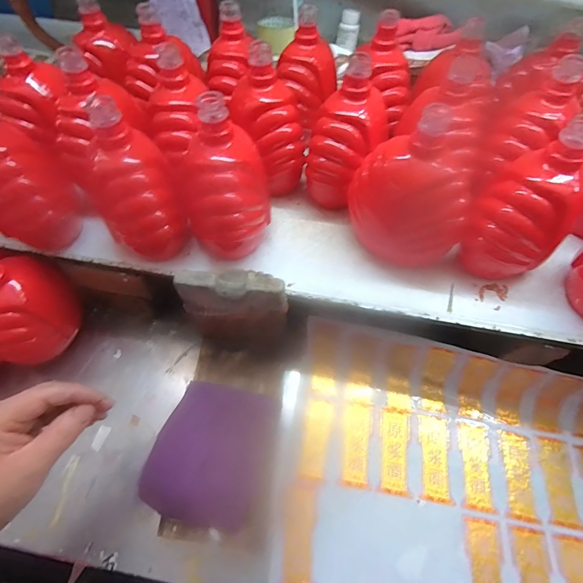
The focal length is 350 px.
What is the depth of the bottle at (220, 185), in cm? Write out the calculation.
Opposite edges: (207, 90), (238, 259)
Real size ≈ 18.7 cm
Apparent size = √((238 - 207)² + (259 - 90)²) = 172 px
Depth = focal length × real size / apparent size = 350 × 18.7 / 172 = 38.1 cm
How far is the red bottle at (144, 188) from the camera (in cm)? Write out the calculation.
Opposite edges: (100, 95), (158, 260)
Real size ≈ 18.7 cm
Apparent size = √((158 - 100)² + (260 - 95)²) = 175 px
Depth = focal length × real size / apparent size = 350 × 18.7 / 175 = 37.4 cm
